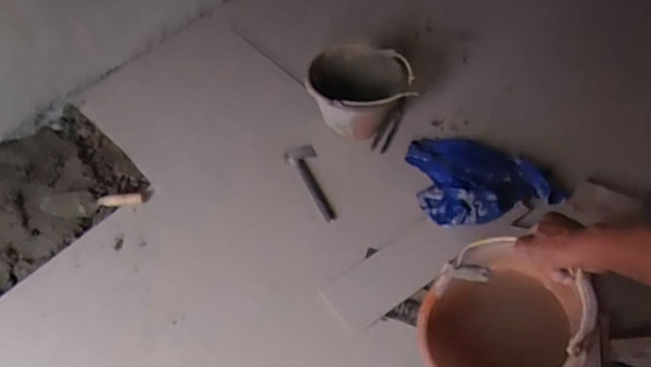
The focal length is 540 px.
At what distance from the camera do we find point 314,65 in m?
1.69

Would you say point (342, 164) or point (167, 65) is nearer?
point (342, 164)

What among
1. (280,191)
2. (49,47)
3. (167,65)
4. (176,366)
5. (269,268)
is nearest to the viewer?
(176,366)

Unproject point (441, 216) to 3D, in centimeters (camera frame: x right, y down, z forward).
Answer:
(32.2, 9.3, 151.7)

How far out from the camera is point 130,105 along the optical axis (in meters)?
2.03

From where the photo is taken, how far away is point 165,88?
1.96 metres

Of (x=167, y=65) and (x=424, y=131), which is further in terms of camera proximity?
(x=167, y=65)

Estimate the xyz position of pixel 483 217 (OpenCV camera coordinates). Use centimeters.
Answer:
(41.8, 9.1, 145.1)

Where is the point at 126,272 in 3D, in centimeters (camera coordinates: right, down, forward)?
(-53.0, 23.6, 143.5)

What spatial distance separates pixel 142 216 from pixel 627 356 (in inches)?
50.92

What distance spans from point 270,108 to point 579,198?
987mm

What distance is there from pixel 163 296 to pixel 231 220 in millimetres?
274

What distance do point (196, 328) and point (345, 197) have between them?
0.54 metres

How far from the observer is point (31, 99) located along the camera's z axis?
1781 mm

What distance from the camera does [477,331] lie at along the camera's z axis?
0.85 meters

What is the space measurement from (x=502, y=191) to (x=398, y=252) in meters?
0.33

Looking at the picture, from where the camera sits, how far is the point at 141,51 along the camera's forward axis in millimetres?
1996

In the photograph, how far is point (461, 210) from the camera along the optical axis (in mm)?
1476

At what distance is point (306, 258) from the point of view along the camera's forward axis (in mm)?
1440

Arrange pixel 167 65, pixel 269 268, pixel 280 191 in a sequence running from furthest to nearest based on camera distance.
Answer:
pixel 167 65
pixel 280 191
pixel 269 268

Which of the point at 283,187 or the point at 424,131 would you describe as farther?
the point at 424,131

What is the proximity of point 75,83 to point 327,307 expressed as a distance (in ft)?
3.90

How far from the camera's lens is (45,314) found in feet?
4.46
